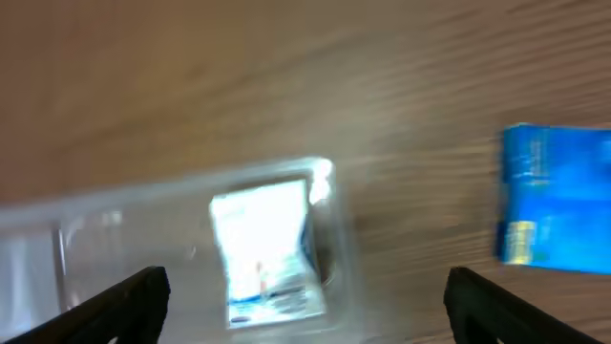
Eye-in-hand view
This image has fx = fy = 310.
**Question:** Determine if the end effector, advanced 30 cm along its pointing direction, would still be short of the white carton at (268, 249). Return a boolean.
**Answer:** False

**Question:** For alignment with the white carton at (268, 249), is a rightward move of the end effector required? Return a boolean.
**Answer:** False

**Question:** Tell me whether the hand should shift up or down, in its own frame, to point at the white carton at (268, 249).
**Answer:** Down

